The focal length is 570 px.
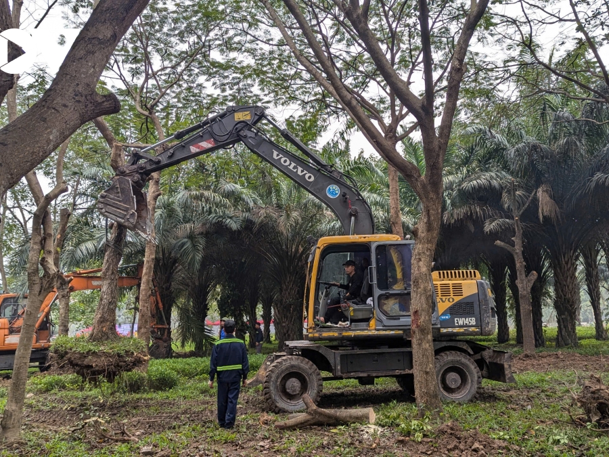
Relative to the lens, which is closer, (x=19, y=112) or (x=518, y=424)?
(x=518, y=424)

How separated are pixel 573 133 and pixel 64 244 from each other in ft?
62.4

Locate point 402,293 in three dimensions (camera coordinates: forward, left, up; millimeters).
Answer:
(9906, -1714, -1138)

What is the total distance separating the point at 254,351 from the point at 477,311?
1689 cm

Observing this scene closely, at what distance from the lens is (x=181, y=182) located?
1689 cm

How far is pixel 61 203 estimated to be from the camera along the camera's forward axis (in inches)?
957

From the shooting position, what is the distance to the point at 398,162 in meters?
8.18

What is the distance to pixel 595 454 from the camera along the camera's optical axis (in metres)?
6.01

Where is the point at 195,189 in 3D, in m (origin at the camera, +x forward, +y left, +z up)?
(20.64, 3.93, 1.39)

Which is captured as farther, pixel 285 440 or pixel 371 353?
pixel 371 353

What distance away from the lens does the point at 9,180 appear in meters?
4.88

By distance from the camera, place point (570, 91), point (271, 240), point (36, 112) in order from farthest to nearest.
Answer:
point (271, 240) > point (570, 91) > point (36, 112)

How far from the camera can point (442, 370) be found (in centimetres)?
1028

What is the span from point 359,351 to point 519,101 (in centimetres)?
763

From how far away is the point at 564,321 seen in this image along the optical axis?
805 inches

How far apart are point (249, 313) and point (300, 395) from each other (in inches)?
645

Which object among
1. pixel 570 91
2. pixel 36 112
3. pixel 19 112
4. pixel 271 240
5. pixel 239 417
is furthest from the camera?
pixel 271 240

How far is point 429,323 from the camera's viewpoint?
7888 mm

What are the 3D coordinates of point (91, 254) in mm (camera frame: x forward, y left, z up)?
(21439, 7926, -956)

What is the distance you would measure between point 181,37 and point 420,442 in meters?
12.1

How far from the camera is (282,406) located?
378 inches

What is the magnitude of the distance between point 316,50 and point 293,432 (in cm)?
556

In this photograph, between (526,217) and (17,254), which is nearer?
(526,217)
